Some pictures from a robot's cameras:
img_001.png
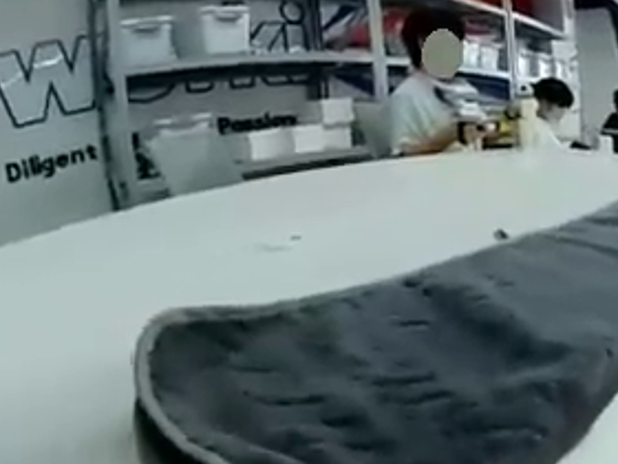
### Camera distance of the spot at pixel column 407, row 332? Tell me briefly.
Approximately 0.259 m.

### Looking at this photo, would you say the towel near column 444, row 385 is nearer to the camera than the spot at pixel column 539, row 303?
Yep.

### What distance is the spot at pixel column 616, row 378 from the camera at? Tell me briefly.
0.187 m or so.

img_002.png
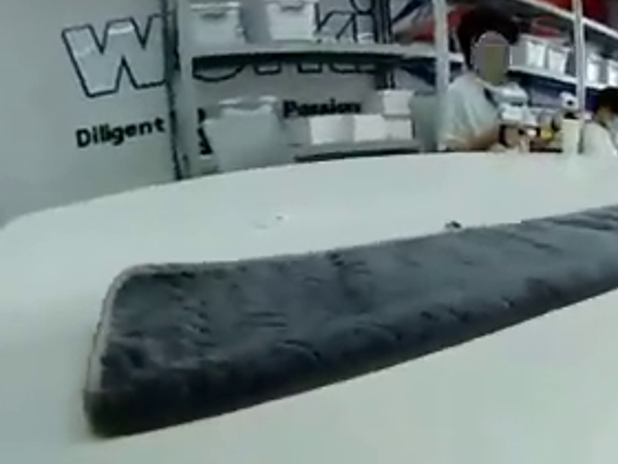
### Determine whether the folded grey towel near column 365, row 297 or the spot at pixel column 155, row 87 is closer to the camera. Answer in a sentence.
It's the folded grey towel near column 365, row 297.

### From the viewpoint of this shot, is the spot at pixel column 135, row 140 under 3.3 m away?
Yep.

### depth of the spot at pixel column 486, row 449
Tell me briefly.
Around 0.174 m.

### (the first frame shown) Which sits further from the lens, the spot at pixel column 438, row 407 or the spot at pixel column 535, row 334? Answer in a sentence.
The spot at pixel column 535, row 334 is the farther one.

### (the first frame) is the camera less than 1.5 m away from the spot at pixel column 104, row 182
Nope.

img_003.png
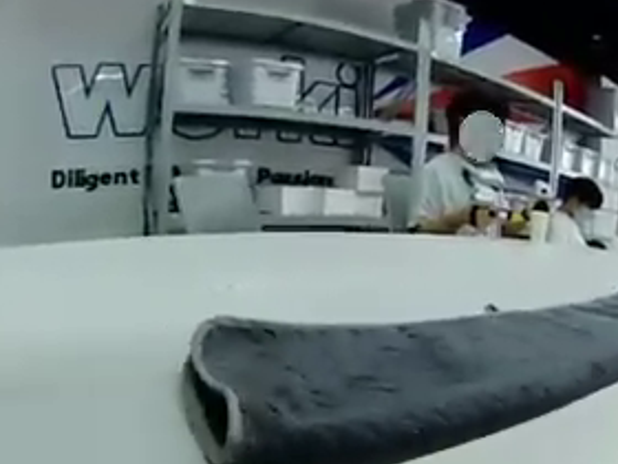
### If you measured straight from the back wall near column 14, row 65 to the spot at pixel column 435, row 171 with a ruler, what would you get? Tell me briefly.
Close to 2.317 m.

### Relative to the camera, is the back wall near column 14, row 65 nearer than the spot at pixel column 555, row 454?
Nope.

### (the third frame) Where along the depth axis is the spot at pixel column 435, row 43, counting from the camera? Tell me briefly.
Estimated at 2.843 m.

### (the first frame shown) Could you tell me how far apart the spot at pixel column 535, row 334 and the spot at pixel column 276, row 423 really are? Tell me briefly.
Approximately 0.142 m.

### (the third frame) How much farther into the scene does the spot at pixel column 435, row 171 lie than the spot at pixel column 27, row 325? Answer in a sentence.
The spot at pixel column 435, row 171 sits 1.364 m further back.

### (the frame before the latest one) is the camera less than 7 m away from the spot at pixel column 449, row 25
Yep.

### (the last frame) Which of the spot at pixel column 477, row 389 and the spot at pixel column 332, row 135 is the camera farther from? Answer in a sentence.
The spot at pixel column 332, row 135 is farther.

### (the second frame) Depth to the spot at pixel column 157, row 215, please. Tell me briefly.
0.719 m from the camera.

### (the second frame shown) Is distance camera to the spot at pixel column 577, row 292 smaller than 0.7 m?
Yep.

